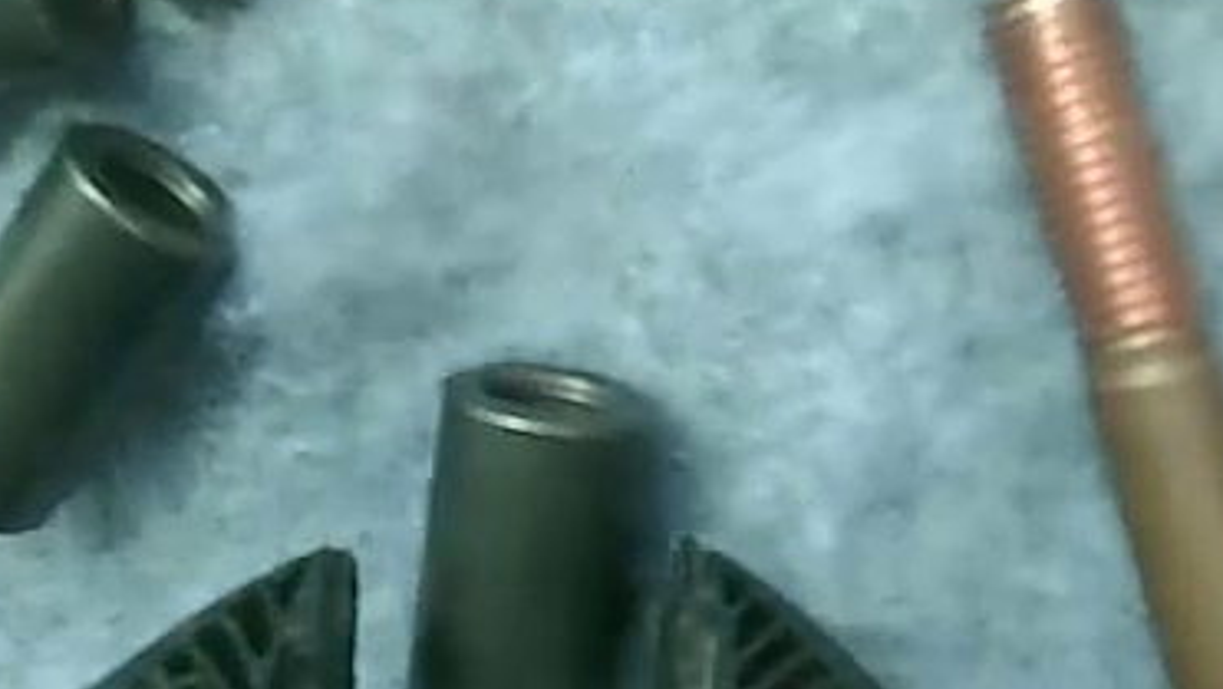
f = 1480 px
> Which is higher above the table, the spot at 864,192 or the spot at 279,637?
The spot at 279,637.
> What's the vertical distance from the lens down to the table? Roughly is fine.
Roughly 0.12 meters.
